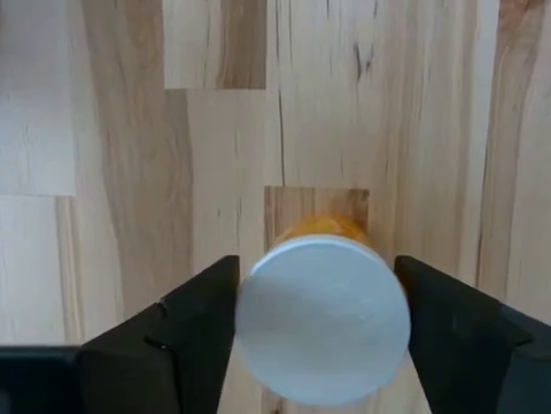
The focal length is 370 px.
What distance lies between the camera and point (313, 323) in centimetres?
9.3

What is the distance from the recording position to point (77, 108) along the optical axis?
0.172 meters

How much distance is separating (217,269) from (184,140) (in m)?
0.089

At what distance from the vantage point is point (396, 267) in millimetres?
102

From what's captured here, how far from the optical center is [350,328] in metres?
0.092

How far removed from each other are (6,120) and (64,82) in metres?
0.036

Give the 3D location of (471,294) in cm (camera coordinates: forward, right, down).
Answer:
(7.8, 4.2, 1.9)

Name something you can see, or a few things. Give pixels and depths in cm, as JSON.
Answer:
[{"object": "white cap", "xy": [323, 316], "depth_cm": 9.3}]

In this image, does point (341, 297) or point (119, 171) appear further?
point (119, 171)

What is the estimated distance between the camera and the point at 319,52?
153 millimetres

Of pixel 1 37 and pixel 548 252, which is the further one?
pixel 1 37

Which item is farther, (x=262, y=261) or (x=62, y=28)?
(x=62, y=28)

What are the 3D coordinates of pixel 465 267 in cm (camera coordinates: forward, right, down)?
(15.4, 8.0, 2.6)

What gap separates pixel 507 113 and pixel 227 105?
0.377 ft

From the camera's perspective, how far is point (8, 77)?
17.6 cm

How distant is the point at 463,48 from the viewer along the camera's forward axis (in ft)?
0.474

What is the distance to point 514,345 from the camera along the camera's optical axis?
59 millimetres

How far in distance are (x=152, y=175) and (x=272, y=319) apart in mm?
103
